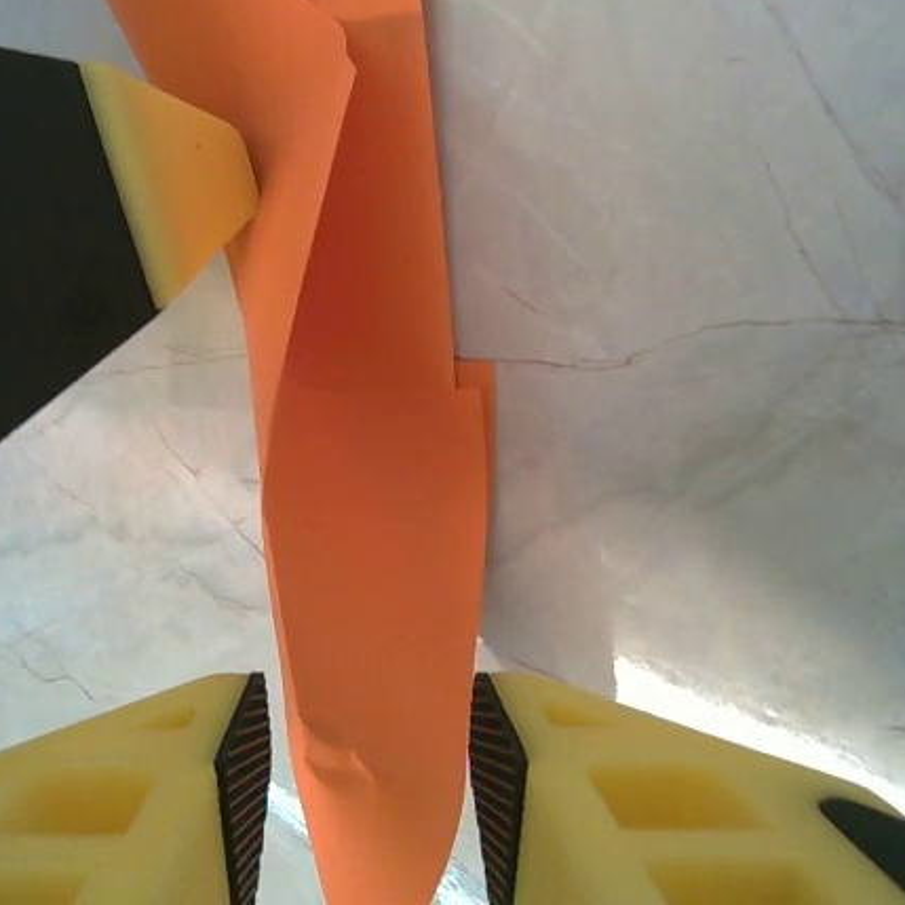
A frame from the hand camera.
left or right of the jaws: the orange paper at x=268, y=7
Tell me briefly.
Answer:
From the hand's current position, the orange paper at x=268, y=7 is to the left.
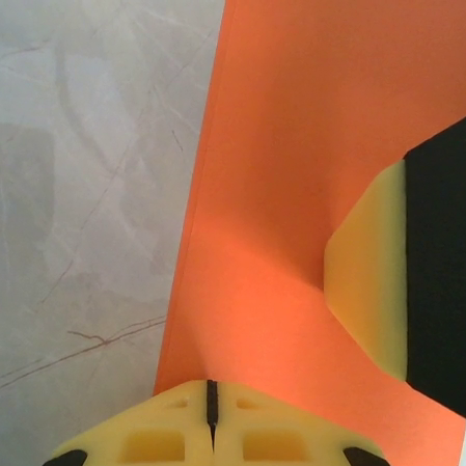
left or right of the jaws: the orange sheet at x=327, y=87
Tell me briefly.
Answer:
From the hand's current position, the orange sheet at x=327, y=87 is to the right.
